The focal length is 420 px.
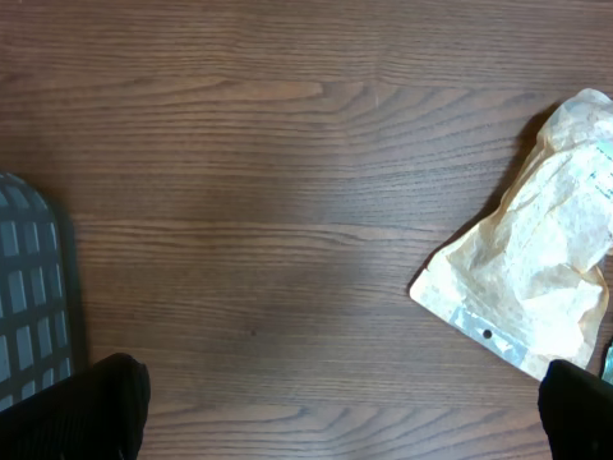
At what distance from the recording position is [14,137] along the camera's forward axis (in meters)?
0.377

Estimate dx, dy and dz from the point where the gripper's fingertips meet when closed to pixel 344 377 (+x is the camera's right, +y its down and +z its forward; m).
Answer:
(0.027, 0.097, 0.270)

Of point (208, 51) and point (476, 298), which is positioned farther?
point (208, 51)

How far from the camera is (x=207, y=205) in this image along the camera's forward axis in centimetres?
36.8

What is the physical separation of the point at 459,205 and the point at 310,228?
0.432 ft

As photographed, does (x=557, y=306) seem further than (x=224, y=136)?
No

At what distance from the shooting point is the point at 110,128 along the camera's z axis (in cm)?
37.2

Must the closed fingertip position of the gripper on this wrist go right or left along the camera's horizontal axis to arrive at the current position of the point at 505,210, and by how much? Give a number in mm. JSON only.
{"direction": "right", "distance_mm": 152}

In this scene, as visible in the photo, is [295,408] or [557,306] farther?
[295,408]

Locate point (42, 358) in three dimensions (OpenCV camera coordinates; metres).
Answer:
(-0.181, 0.088, 0.298)

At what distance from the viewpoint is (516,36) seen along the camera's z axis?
13.72 inches

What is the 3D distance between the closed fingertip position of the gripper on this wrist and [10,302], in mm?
260

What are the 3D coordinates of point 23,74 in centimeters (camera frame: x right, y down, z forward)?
(-24.3, -13.4, 37.5)

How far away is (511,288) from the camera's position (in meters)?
0.319

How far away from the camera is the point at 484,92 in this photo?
0.351 metres

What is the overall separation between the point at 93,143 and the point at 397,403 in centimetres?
35.0

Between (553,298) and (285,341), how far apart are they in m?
0.226

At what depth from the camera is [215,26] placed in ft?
1.195

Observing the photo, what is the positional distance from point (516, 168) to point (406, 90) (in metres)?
0.119

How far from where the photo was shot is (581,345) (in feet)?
1.056

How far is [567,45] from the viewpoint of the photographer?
346 mm

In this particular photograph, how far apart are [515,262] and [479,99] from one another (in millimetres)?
146

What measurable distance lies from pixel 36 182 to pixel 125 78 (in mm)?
119

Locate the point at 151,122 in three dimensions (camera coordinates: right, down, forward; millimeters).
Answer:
(-133, -93, 369)

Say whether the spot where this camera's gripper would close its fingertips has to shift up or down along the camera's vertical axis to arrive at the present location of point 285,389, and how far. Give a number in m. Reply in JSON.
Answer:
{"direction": "down", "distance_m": 0.107}
